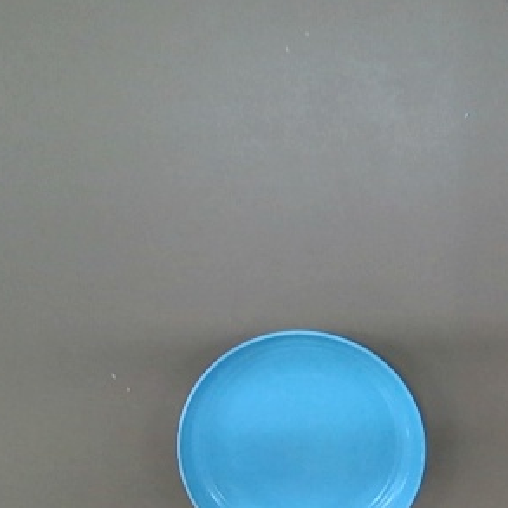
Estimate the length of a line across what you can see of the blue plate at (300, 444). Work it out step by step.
Physical size ≈ 19.7 cm
Opposite edges: (177, 448), (423, 448)
Size in the image = 423 - 177 = 246 px
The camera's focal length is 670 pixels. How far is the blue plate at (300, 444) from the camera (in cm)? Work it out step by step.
Distance from the camera = focal length · physical size / size in the image = 670 · 19.7 / 246 = 53.7 cm
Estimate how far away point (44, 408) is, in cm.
55.5
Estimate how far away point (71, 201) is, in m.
0.520
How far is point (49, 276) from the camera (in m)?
0.532
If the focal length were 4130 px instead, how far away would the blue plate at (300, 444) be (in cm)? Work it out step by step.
Distance from the camera = focal length · physical size / size in the image = 4130 · 19.7 / 246 = 330.7 cm
